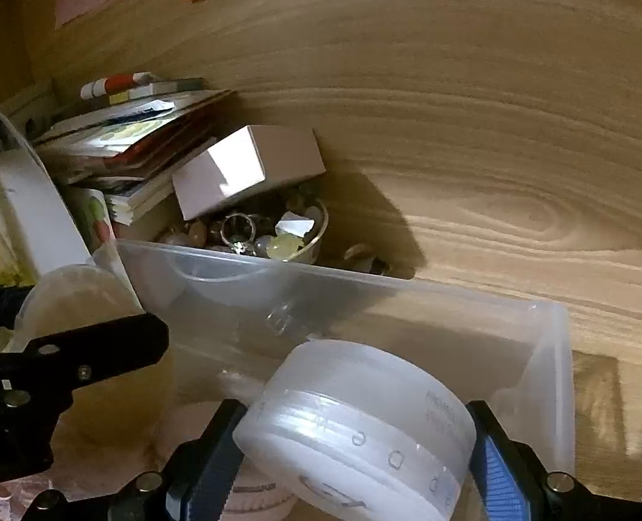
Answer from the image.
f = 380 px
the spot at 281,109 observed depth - 248 mm
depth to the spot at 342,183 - 264 mm
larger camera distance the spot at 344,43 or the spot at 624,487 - The spot at 344,43
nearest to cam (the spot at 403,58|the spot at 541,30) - The spot at 541,30
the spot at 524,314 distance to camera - 135 mm
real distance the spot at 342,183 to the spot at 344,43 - 100 mm
